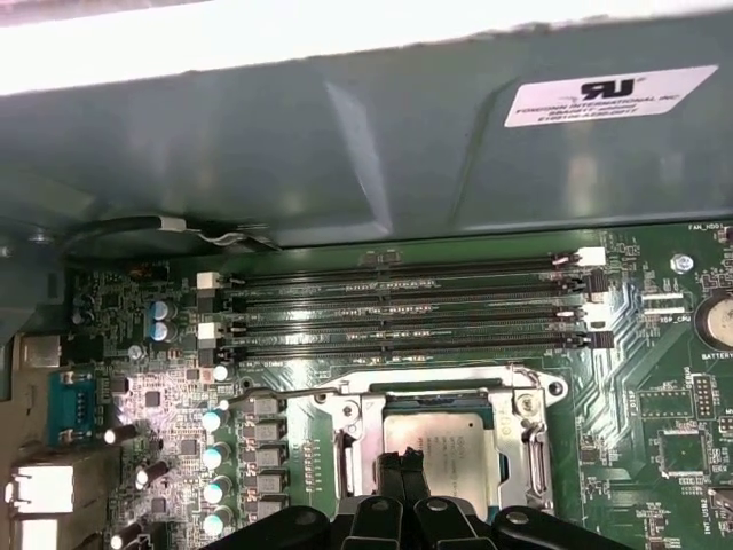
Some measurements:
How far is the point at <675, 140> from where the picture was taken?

3.9 in

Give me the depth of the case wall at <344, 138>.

3.5 in

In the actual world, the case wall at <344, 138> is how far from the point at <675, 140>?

2.9 in

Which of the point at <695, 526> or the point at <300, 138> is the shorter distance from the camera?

the point at <300, 138>

